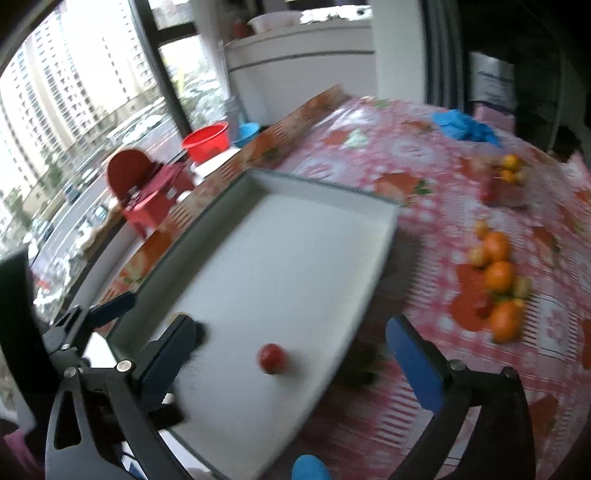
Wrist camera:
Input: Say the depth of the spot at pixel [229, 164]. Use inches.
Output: Roughly 12.8 in.
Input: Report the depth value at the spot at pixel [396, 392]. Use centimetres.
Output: About 14.1 cm from the camera.
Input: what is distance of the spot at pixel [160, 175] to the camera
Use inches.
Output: It's about 40.5 in away.
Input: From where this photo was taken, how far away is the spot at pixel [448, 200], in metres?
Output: Approximately 0.243 m.
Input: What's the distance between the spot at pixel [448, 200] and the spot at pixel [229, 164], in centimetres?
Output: 32.3 cm
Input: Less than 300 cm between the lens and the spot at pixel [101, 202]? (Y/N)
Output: Y
